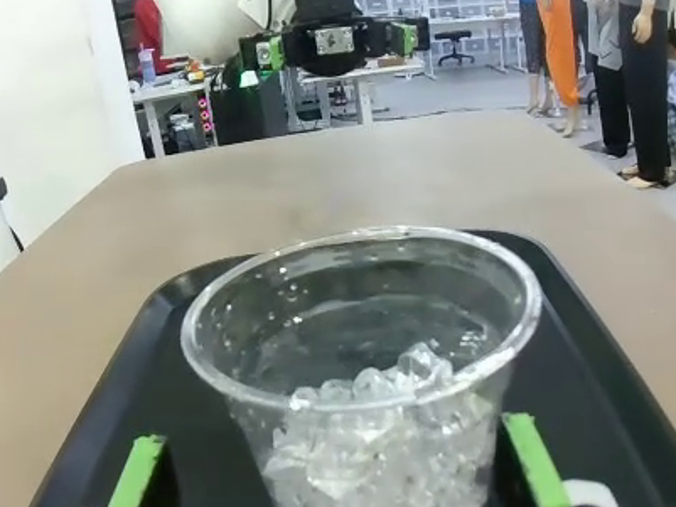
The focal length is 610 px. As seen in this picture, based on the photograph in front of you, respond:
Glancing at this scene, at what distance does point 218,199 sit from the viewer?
1.995ft

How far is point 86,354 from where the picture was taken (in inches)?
14.18

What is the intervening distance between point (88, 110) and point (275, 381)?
165.4cm

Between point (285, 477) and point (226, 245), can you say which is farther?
point (226, 245)

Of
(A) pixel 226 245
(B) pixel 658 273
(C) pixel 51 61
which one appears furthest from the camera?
(C) pixel 51 61

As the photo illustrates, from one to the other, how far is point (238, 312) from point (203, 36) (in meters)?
0.499

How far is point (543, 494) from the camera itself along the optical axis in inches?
4.21

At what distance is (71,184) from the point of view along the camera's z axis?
1701 mm

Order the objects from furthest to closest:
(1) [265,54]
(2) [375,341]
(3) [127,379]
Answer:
(1) [265,54] → (3) [127,379] → (2) [375,341]

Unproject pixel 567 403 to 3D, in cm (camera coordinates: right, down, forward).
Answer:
(10.7, 6.9, 26.0)

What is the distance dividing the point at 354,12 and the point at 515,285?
0.388 m

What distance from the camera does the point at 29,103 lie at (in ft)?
5.182

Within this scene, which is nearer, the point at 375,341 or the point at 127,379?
the point at 375,341

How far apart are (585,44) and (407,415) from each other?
4.326 m

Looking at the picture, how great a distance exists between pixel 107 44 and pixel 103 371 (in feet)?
5.183

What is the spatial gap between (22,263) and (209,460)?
0.369 metres

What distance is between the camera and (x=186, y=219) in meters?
0.564

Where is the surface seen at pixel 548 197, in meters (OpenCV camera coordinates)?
(0.183, -0.047, 0.500)

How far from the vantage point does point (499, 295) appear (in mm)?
159

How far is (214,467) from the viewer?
25.2cm

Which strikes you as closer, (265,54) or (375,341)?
(375,341)

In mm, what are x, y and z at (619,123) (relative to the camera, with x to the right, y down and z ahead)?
(1674, -755, 3257)

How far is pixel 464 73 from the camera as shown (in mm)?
5737
